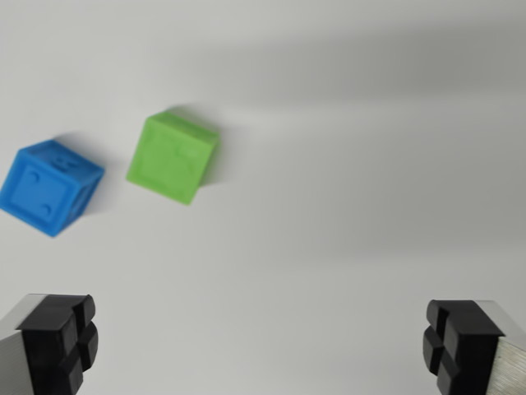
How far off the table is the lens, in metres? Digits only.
0.376
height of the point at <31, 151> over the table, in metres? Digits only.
0.042
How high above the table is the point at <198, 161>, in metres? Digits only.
0.052
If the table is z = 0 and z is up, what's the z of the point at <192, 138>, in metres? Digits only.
0.052
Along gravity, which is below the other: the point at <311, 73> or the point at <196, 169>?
point at <311, 73>
